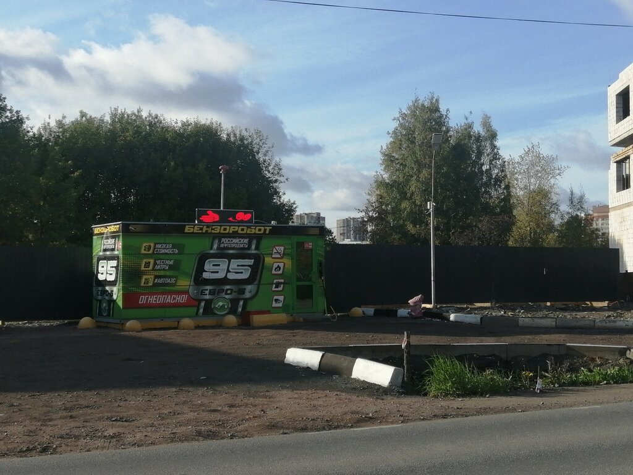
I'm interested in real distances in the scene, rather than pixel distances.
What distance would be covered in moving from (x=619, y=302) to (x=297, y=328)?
1724 cm

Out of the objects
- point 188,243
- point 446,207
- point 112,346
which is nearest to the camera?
point 112,346

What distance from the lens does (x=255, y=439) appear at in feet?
25.2

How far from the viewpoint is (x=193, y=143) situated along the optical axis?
41562 millimetres

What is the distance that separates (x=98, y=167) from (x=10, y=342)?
81.6ft

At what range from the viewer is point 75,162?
39000mm

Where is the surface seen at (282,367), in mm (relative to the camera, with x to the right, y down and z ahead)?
(-616, 2324, 12844)

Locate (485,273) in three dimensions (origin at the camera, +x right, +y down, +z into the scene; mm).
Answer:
(6511, 1369, 27562)

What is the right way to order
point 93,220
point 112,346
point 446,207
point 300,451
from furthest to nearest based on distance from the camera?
point 446,207 > point 93,220 > point 112,346 > point 300,451

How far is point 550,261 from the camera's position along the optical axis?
94.4ft

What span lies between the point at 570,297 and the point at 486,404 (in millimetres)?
20663

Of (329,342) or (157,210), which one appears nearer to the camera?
(329,342)

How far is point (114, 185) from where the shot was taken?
39.7 meters

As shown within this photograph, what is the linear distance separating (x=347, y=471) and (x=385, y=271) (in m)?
19.7

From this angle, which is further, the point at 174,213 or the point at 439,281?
the point at 174,213

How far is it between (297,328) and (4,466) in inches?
497

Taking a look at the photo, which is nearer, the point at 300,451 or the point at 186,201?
the point at 300,451

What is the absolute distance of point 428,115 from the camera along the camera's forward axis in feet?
178

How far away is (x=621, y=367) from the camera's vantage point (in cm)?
1307

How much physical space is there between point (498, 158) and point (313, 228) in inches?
1530

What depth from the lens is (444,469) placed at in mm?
6414

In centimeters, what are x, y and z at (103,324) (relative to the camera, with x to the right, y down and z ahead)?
(-573, 234, 1927)

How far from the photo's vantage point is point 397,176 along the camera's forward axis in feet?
178
